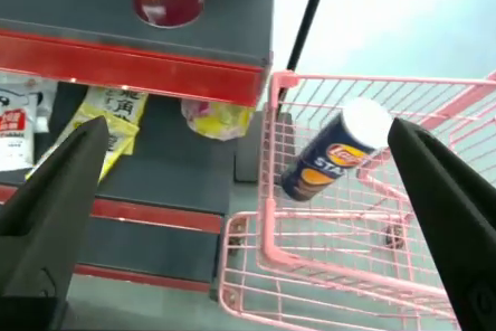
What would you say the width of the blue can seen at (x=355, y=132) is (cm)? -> 6.2 centimetres.
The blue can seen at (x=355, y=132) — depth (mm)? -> 438 millimetres.
